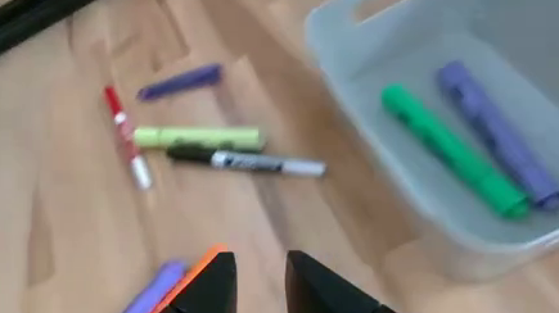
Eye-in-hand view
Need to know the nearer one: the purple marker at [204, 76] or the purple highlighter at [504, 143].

The purple highlighter

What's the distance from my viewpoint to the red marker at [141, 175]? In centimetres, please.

36.1 centimetres

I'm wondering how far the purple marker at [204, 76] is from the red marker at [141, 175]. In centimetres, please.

11.3 centimetres

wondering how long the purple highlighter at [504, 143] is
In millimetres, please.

120 millimetres

